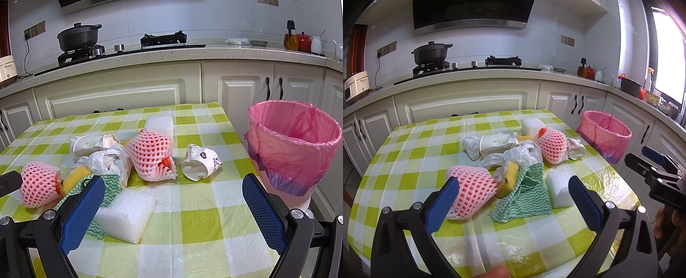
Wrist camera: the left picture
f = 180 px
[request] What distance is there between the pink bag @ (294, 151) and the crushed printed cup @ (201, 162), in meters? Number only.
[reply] 0.169
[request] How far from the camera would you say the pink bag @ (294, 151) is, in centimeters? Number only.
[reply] 26.4
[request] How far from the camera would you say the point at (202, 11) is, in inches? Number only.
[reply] 36.7
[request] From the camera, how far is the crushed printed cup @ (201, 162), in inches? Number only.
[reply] 11.3
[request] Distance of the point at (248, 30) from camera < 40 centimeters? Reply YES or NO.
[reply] NO
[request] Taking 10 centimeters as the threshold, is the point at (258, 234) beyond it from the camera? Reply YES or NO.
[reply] YES
